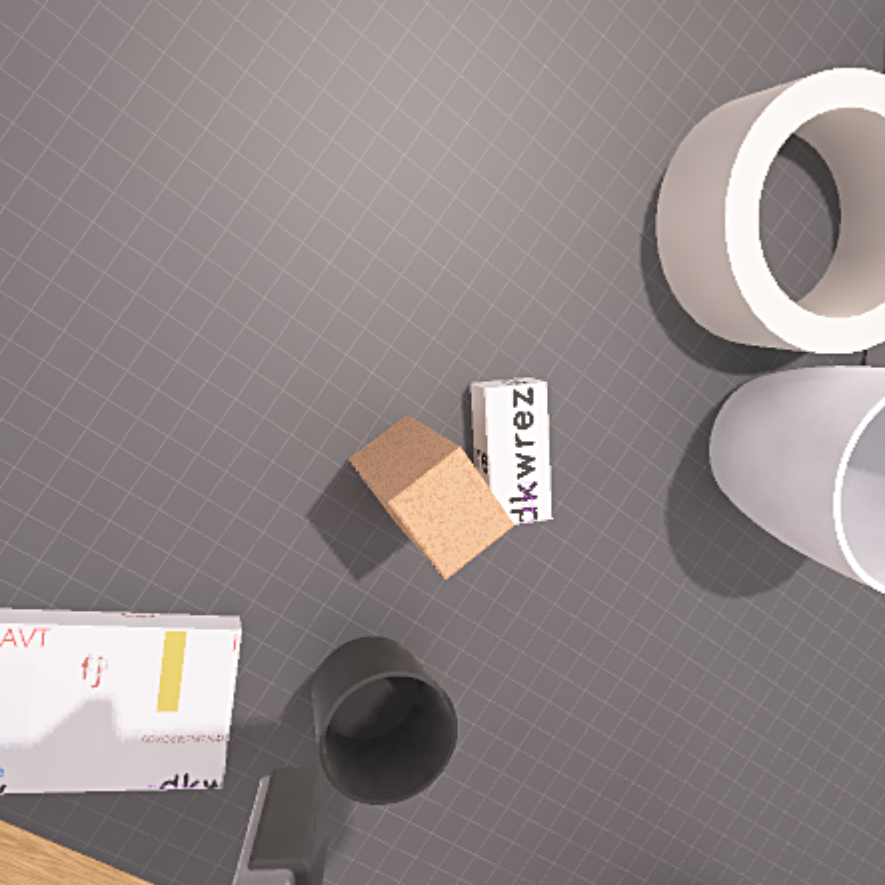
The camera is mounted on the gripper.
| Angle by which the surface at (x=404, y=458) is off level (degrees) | 90 |
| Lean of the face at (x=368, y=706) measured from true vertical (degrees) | 90 |
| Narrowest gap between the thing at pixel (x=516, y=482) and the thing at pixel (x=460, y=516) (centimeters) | 0.9 |
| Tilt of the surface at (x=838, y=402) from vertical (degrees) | 1 |
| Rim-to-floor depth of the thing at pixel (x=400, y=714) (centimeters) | 3.8 |
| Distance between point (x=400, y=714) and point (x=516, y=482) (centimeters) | 10.6 |
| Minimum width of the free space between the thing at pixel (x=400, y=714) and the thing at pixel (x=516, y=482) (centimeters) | 5.7 |
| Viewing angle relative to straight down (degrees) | 19 |
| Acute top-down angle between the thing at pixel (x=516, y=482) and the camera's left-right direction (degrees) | 86 |
